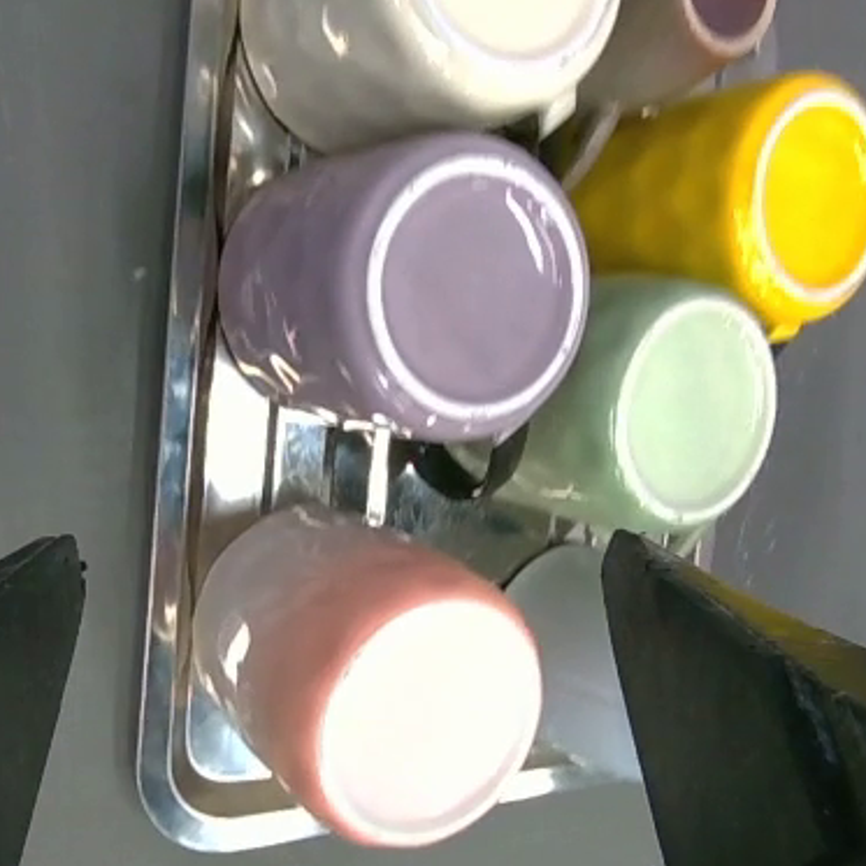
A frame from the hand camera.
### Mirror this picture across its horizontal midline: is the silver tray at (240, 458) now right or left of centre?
left

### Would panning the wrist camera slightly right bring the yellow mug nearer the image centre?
yes

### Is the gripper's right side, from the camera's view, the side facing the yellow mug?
yes

